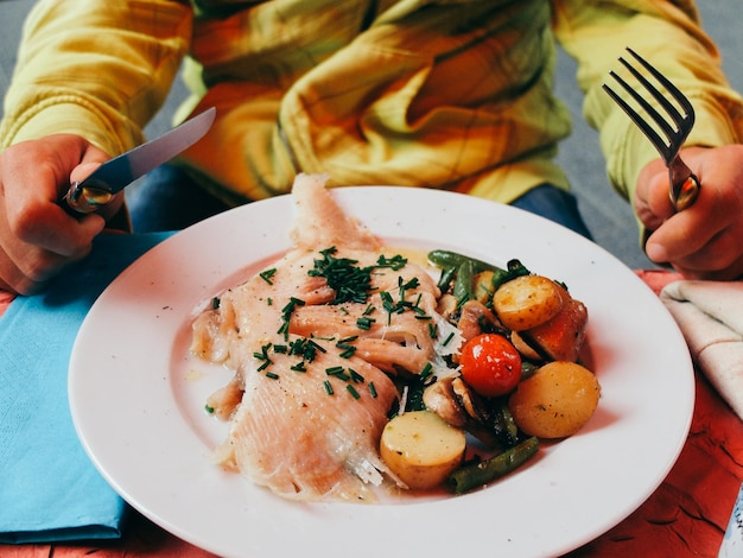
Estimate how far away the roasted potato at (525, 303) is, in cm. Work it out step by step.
Edges: (493, 295), (567, 295)
Physical size ≈ 3.8 cm
Size in pixels = 567 - 493 = 74 px
Focal length ≈ 880 px
Distance = focal length · physical size / size in pixels = 880 · 3.8 / 74 = 45.2 cm
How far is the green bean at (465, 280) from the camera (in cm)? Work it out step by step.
Edges: (464, 260), (463, 304)
Physical size ≈ 2.6 cm
Size in pixels = √((464 - 463)² + (304 - 260)²) = 44 px
Distance = focal length · physical size / size in pixels = 880 · 2.6 / 44 = 52.0 cm
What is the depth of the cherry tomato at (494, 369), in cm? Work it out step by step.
Edges: (490, 333), (490, 398)
Physical size ≈ 3.1 cm
Size in pixels = 398 - 333 = 65 px
Distance = focal length · physical size / size in pixels = 880 · 3.1 / 65 = 42.0 cm
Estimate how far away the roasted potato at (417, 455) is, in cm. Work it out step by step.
Edges: (379, 450), (465, 450)
Physical size ≈ 4.0 cm
Size in pixels = 465 - 379 = 86 px
Distance = focal length · physical size / size in pixels = 880 · 4.0 / 86 = 40.9 cm
